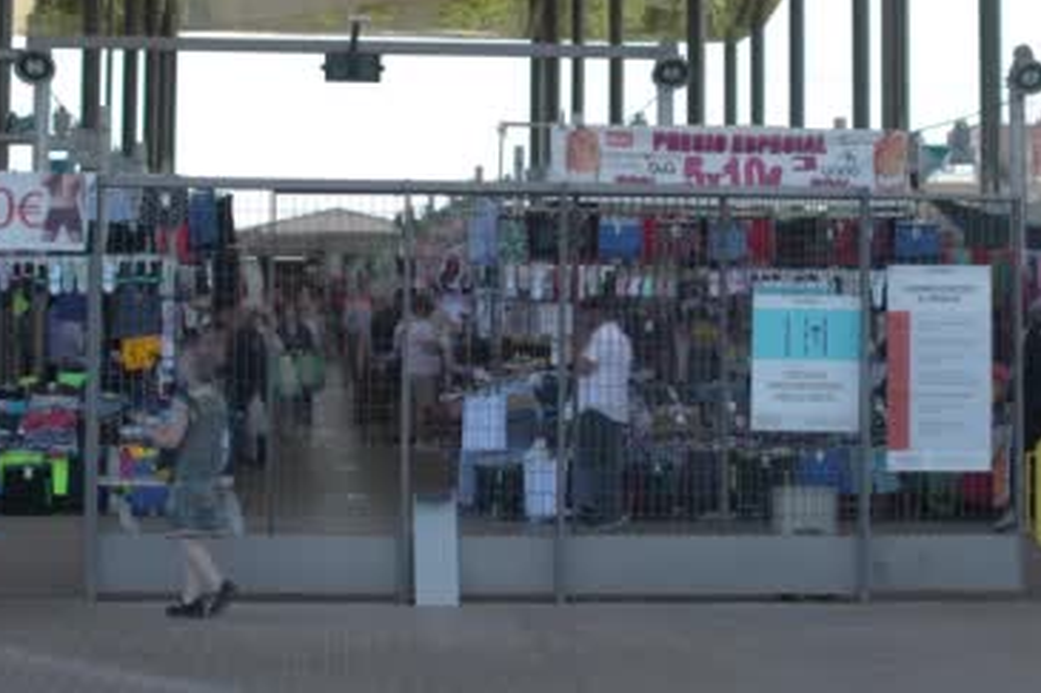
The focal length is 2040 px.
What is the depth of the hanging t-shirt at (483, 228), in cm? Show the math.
Endpoints: (484, 198), (482, 266)
Actual size ≈ 39.6 cm
Size in pixels = √((484 − 482)² + (266 − 198)²) = 68 px
Distance = focal length × actual size ÷ size in pixels = 2040 × 39.6 ÷ 68 = 1188.0 cm
